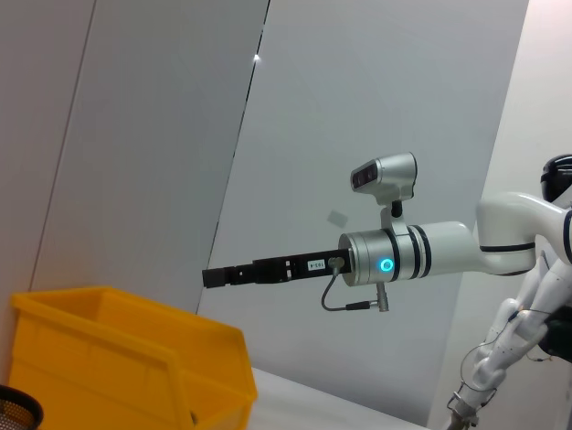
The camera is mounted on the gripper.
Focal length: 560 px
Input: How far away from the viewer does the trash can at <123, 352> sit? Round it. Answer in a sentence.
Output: From the lens, the trash can at <123, 352> is about 49 centimetres away.
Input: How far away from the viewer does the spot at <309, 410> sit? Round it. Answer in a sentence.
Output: From the lens, the spot at <309, 410> is about 75 centimetres away.
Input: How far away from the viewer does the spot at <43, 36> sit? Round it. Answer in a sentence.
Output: From the lens, the spot at <43, 36> is about 50 centimetres away.
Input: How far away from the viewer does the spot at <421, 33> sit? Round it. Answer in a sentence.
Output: From the lens, the spot at <421, 33> is about 86 centimetres away.
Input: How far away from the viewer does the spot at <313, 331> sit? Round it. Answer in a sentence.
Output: From the lens, the spot at <313, 331> is about 89 centimetres away.
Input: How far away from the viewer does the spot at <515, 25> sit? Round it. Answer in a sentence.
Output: From the lens, the spot at <515, 25> is about 83 centimetres away.
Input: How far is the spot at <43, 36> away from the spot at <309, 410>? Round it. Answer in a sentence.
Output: The actual distance between the spot at <43, 36> and the spot at <309, 410> is close to 55 centimetres.
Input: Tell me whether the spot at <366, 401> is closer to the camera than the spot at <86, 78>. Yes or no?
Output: No.
